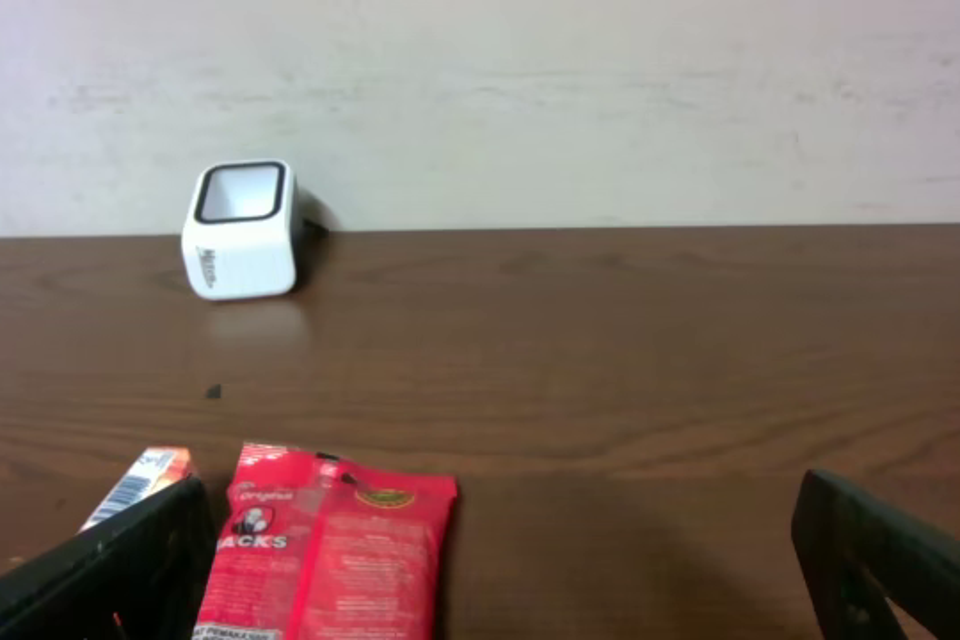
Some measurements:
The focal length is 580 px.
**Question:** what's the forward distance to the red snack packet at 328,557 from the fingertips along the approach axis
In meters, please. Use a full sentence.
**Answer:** Ignoring sideways offset, the red snack packet at 328,557 is ahead of the fingertips along the gripper's axis by 0.101m.

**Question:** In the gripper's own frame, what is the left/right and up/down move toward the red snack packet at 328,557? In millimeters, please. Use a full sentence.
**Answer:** The in-plane displacement from the gripper axis to the red snack packet at 328,557 amounts to 69mm left and 116mm down.

